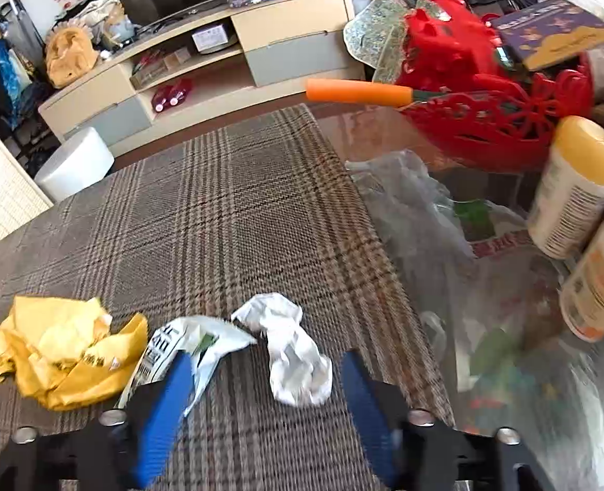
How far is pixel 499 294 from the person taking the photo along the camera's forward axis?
0.269m

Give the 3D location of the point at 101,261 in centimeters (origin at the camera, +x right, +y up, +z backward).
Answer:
(-20.4, -1.2, -27.9)

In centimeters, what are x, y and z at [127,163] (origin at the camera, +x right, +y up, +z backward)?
(-78.5, 39.7, -126.6)

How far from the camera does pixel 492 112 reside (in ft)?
0.573

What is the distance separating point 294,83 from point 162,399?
4.659ft

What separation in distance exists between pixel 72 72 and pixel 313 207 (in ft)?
4.821

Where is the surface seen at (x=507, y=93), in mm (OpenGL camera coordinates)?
(142, 106, -164)

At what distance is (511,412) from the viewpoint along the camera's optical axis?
0.607ft

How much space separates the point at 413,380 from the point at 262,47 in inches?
52.44

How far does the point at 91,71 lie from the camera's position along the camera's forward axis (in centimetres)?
102.6

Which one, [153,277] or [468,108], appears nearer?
[468,108]

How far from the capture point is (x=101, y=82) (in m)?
1.063

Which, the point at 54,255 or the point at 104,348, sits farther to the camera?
the point at 54,255

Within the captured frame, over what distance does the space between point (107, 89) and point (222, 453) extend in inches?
58.66

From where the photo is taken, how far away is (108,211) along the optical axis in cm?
33.3

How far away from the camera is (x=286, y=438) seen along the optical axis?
0.152 meters

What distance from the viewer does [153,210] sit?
309mm

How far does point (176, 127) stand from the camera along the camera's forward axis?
1.323 m

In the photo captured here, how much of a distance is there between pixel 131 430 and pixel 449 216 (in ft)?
1.246

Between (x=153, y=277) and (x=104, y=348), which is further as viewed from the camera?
(x=153, y=277)

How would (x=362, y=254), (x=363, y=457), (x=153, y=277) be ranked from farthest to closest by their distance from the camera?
(x=153, y=277) → (x=362, y=254) → (x=363, y=457)

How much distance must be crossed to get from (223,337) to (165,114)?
4.680 ft

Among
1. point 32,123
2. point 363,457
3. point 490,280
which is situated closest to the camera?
point 363,457
